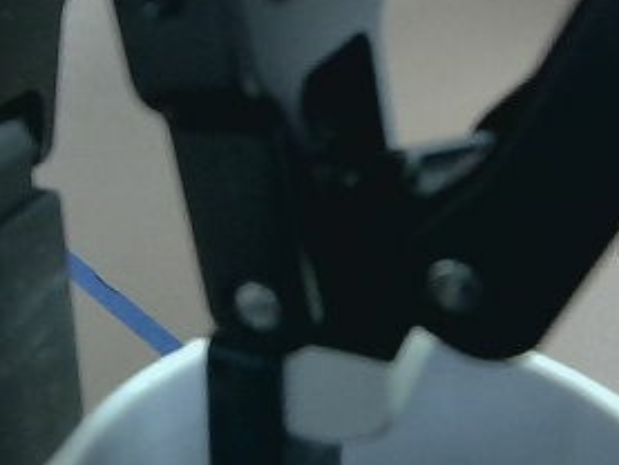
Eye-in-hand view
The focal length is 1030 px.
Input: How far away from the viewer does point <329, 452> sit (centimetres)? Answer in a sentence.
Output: In this image, the depth of point <329, 452> is roughly 15.0cm.
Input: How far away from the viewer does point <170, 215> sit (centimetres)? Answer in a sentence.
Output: In this image, the depth of point <170, 215> is roughly 48.3cm.
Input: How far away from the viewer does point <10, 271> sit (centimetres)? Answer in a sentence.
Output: In this image, the depth of point <10, 271> is roughly 14.9cm.
